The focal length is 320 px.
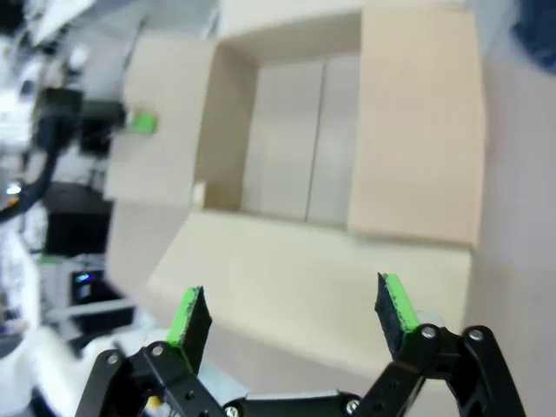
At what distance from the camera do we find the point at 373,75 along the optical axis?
241mm

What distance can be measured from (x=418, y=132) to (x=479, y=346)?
177mm

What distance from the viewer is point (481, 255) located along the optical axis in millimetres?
283

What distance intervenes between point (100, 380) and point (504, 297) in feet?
1.17

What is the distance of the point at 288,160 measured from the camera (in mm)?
428

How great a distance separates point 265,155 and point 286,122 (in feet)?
0.18

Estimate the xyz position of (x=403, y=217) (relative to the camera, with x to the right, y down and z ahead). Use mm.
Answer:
(98, 0, 224)

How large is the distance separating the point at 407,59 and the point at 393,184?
0.348 ft

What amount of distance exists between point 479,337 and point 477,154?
0.16m

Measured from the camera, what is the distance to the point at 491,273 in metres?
0.28

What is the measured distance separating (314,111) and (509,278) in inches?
12.51

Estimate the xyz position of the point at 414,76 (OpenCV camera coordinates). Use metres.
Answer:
(0.112, -0.112, 0.217)

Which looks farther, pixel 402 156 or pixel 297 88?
pixel 297 88

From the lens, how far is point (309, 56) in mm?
402

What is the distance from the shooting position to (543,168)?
24.0cm

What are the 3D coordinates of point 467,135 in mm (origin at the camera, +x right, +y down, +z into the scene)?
(143, -61, 198)

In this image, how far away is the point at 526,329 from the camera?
0.817ft

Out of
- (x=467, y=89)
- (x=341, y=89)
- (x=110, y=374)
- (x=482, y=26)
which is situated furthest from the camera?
(x=482, y=26)

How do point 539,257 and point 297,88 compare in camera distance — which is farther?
point 297,88

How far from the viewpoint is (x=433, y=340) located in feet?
0.30

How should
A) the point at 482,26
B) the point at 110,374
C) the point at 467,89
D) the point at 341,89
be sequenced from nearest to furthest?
the point at 110,374 → the point at 467,89 → the point at 341,89 → the point at 482,26

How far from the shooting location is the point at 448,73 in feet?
0.67
